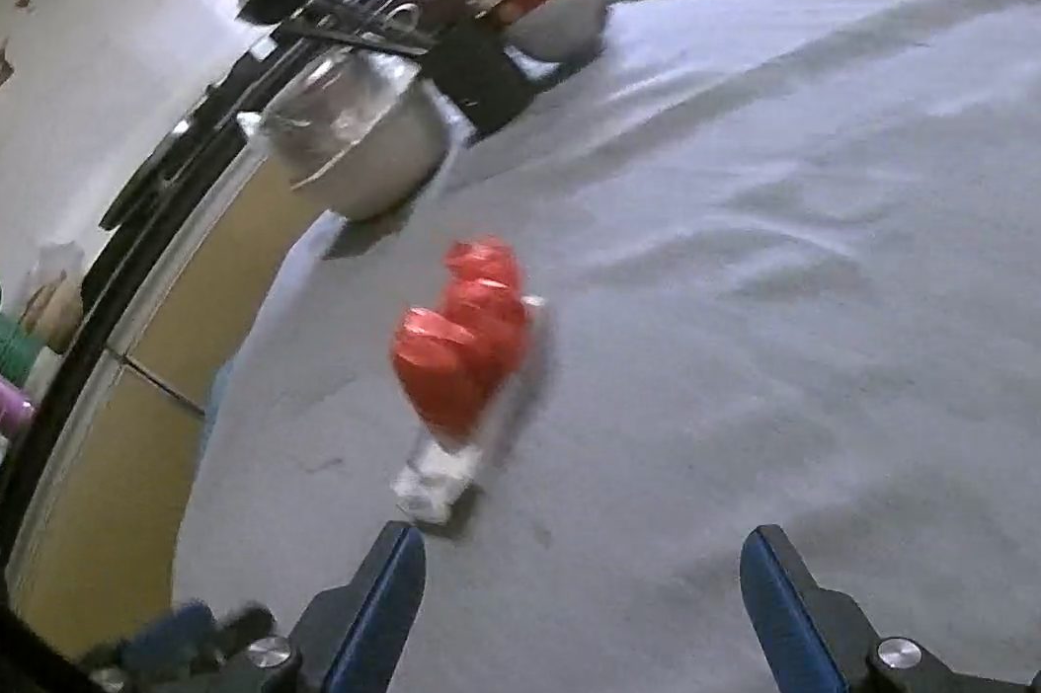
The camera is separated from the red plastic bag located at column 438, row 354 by 25.4 cm.
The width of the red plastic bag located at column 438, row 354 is 4.7 cm.
